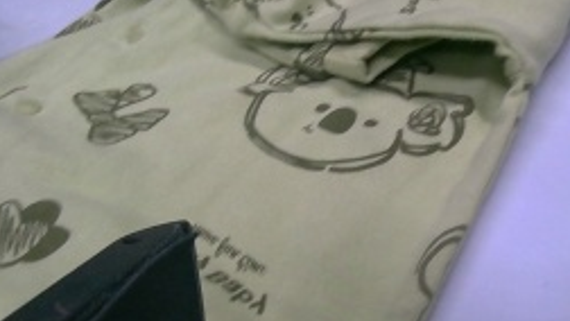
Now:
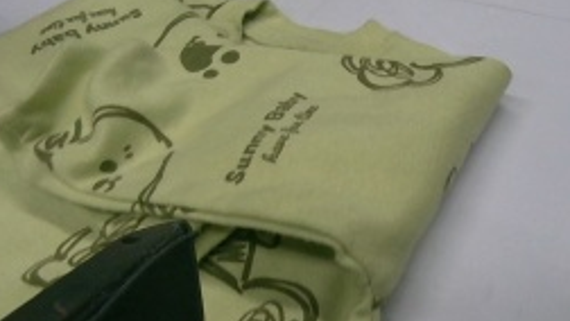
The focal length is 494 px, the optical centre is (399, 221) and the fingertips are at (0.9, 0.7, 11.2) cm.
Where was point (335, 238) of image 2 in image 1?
[498, 34]
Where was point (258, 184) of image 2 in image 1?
[429, 10]
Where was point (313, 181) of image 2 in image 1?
[472, 8]
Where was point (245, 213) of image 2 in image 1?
[423, 25]
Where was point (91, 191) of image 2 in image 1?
[288, 30]
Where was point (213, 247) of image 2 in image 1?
[383, 71]
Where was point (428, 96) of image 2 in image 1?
out of view
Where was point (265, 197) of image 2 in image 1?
[437, 16]
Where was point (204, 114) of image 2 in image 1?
out of view
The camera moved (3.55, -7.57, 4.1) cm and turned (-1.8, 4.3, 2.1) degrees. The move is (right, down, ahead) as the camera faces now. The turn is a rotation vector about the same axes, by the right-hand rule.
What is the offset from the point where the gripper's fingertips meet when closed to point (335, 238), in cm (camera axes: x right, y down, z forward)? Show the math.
In image 1: (498, 34)
Lens distortion: small
With the camera's turn undone = (498, 34) rotated by (1.8, -4.3, -2.1) degrees = (454, 15)
Shift in y = 15 - 238 = -223 px
Pixels from centre = 15 - 221 = -206 px
Depth = (focal length · move down - pixels from centre · move ahead) / shift = (494 · (-7.57) - (-206) · 4.1) / (-223) = (-3739.58 - (-844.6)) / (-223) = -2894.98 / (-223) = 13.0 cm
Right of the camera = (x - centre x) · depth / focal length = (335 - 399) · 13.0 / 494 = -1.7 cm
Down from the camera = (y - centre y) · depth / focal length = (238 - 221) · 13.0 / 494 = 0.4 cm
From the fingertips = (right, down, depth) - fingertips = (-1.7, 0.4, 13.0) - (0.9, 0.7, 11.2) = (-2.6, -0.3, 1.8) cm
Between the fingers? no
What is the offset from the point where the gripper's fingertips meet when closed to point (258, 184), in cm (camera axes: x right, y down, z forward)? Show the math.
In image 1: (429, 10)
Lens distortion: small
With the camera's turn undone = (429, 10) rotated by (1.8, -4.3, -2.1) degrees = (384, -9)
Shift in y = -9 - 184 = -193 px
Pixels from centre = -9 - 221 = -230 px
Depth = (focal length · move down - pixels from centre · move ahead) / shift = (494 · (-7.57) - (-230) · 4.1) / (-193) = (-3739.58 - (-943)) / (-193) = -2796.58 / (-193) = 14.5 cm
Right of the camera = (x - centre x) · depth / focal length = (258 - 399) · 14.5 / 494 = -4.1 cm
Down from the camera = (y - centre y) · depth / focal length = (184 - 221) · 14.5 / 494 = -1.1 cm
From the fingertips = (right, down, depth) - fingertips = (-4.1, -1.1, 14.5) - (0.9, 0.7, 11.2) = (-5.0, -1.8, 3.3) cm
Between the fingers? no
